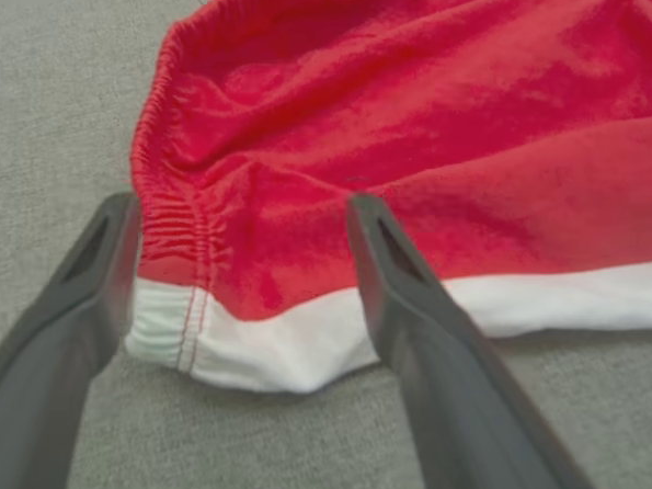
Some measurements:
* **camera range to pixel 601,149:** 161 mm
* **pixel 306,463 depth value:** 135 mm
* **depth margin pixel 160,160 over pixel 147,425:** 23 mm
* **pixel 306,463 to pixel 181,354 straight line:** 39 mm
